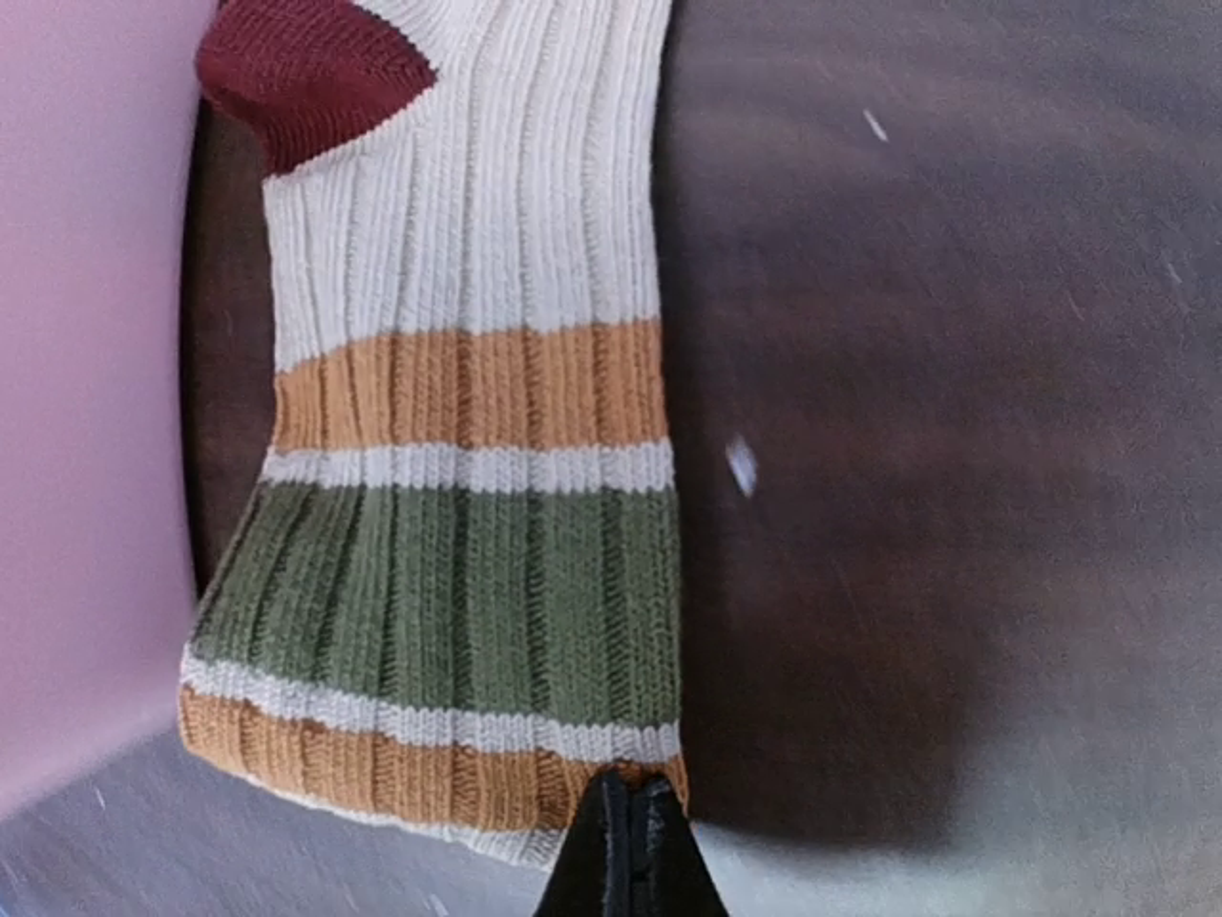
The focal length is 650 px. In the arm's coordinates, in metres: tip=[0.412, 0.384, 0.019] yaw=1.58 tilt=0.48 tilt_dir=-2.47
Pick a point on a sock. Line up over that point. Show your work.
Sock: at (434, 639)
Where the gripper would land: (639, 786)
Error right in the picture ≈ -0.023 m
Error up in the picture ≈ 0.030 m
Picture right, in the arm's axes = (cos(yaw), sin(yaw)) = (cos(1.58), sin(1.58)) = (-0.009, 1.000)
Picture up, in the arm's axes = (-sin(yaw), cos(yaw)) = (-1.000, -0.009)
Move = error right × picture right + error up × picture up = -0.023 × (-0.009, 1.000) + 0.030 × (-1.000, -0.009) = (-0.030, -0.023) m
New position = tip + move = (0.412, 0.384) + (-0.030, -0.023) = (0.382, 0.361) m
Length of the move = √((-0.030)² + (-0.023)²) = 0.038 m
Lined up to begin with (within 0.02 m)? 0.038 ≥ 0.02, so no
